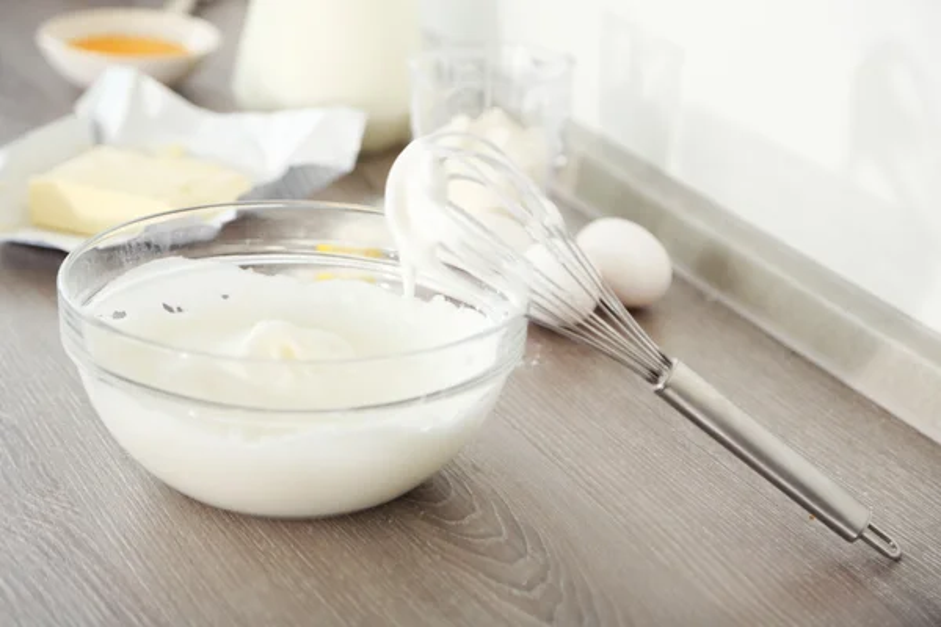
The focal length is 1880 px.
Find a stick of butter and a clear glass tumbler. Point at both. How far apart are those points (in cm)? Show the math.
Stick of butter: at (126, 188), depth ≈ 100.7 cm
Clear glass tumbler: at (501, 96), depth ≈ 107.0 cm
Gap in the image plane ≈ 21.0 cm
Depth gap = 107.0 - 100.7 = 6.3 cm
Straight-line distance = √(gap in the image plane² + depth gap²) = √(21.0² + 6.3²) = 21.9 cm
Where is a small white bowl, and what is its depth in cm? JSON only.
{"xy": [130, 25], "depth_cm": 128.6}
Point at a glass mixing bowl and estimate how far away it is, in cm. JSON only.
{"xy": [284, 428], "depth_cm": 72.8}
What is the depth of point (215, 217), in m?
0.842
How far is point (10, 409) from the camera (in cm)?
83.9
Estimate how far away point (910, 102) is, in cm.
85.9
